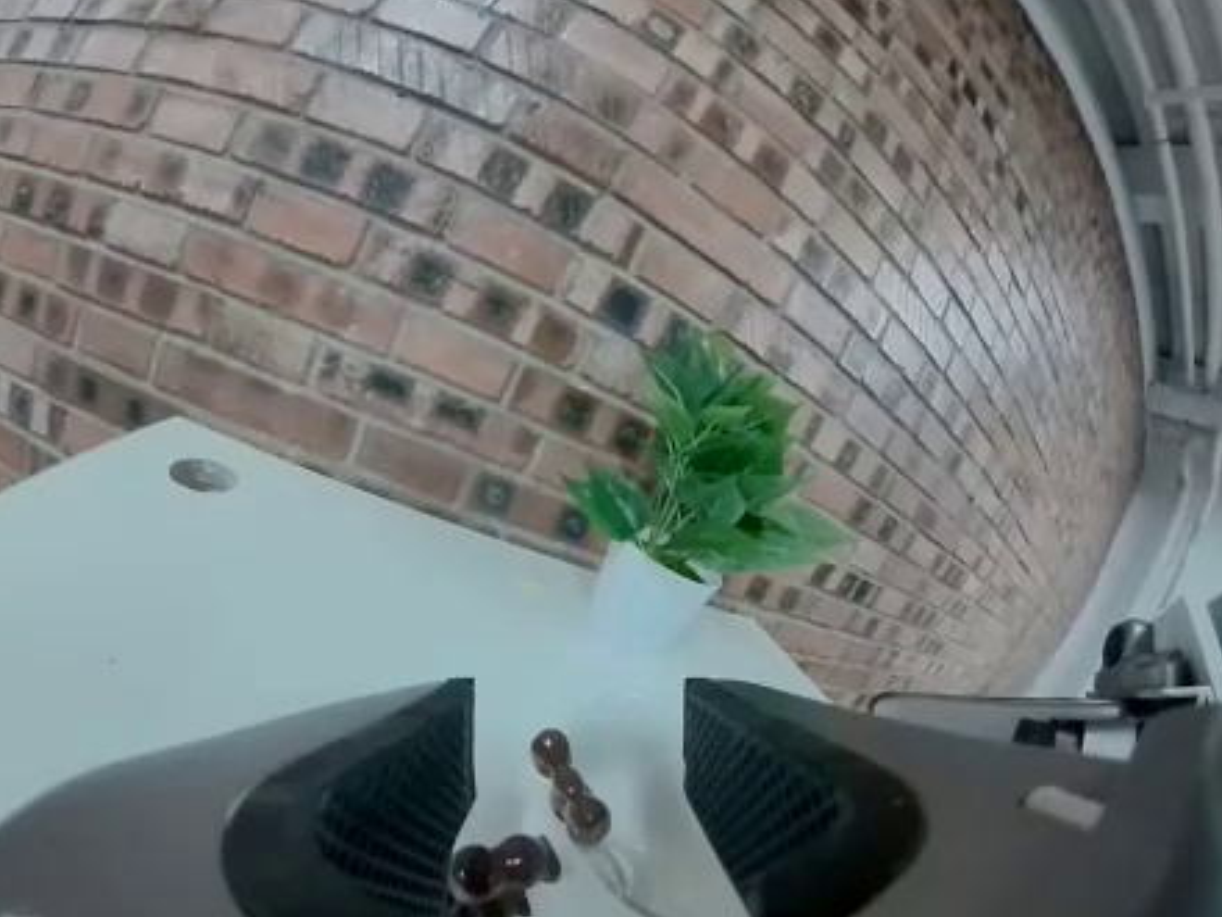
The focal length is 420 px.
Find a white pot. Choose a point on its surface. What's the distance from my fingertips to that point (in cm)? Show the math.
Where the fingertips would meet: at (600, 678), depth ≈ 11.0 cm
White pot: at (642, 604), depth ≈ 33.7 cm
Forward = object depth - fingertip depth = 33.7 - 11.0 = 22.7 cm
Right of the fingertips ≈ 5.0 cm
Down from the fingertips ≈ 4.5 cm
Distance = √(forward² + right² + down²) = √(22.7² + 5.0² + 4.5²) = 23.7 cm
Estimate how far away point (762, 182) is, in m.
0.39
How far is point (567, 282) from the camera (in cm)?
38.8
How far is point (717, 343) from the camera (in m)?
0.45
